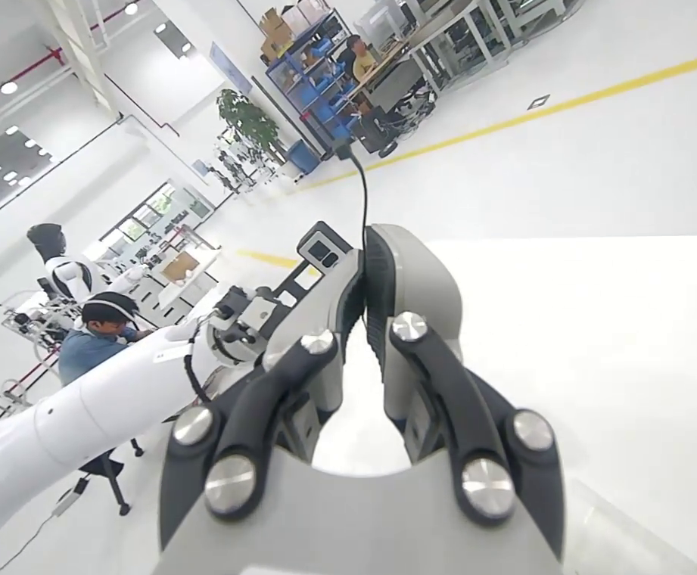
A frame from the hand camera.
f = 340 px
Does the spot at [425, 272] lie farther from the camera than the spot at [434, 56]?
Answer: no
the depth at the spot at [542, 339]? Answer in a sentence.
Answer: The spot at [542, 339] lies at roughly 39 centimetres from the camera.
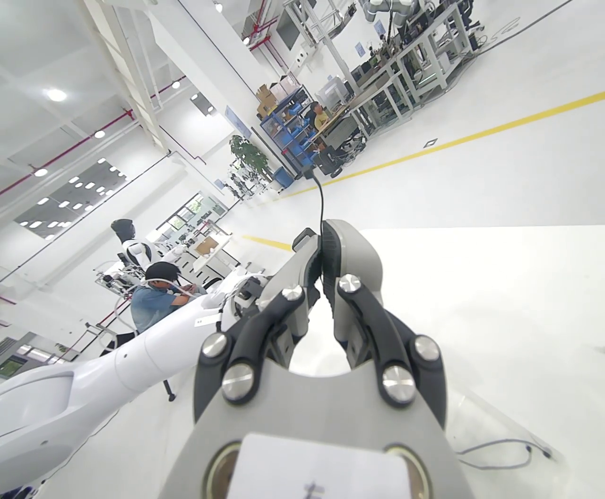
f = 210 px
Does the spot at [525, 148] lie farther from the camera than the spot at [501, 28]?
Answer: no
the depth at the spot at [149, 395]? Answer in a sentence.
Answer: The spot at [149, 395] lies at roughly 243 centimetres from the camera.
